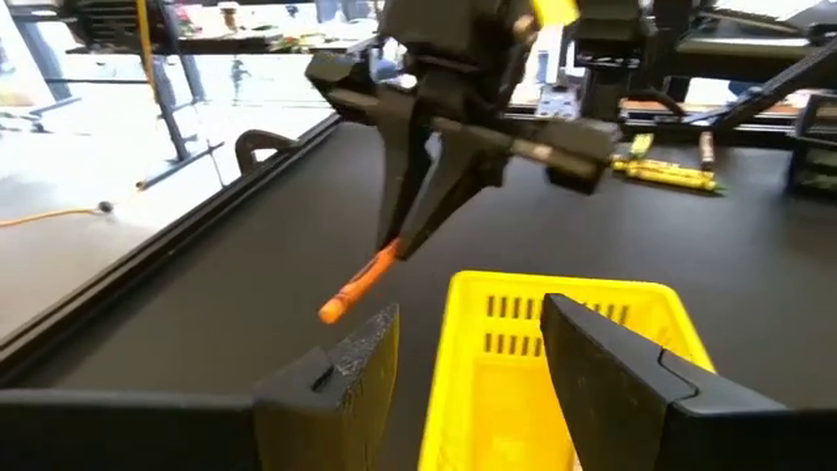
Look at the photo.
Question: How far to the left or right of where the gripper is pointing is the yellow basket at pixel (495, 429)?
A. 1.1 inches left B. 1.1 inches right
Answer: B

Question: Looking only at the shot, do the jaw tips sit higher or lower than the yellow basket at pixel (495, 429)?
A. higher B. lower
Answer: A

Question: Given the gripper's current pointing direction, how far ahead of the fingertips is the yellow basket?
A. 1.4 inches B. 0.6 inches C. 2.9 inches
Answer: C

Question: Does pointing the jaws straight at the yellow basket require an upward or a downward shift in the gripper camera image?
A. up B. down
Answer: B

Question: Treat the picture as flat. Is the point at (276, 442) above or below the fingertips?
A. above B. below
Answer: B

